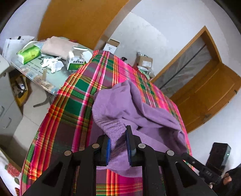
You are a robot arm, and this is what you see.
depth from camera for point (64, 116)
(in inches) No need to be exact. Digits only.

7

How far back from the lens is point (132, 64), in inches? No need to be exact. Digits only.

53

depth of point (135, 38)
(in inches) No need to be exact. Digits only.

42

Find which of point (122, 47) and point (83, 47) lies farther from the camera.

point (122, 47)

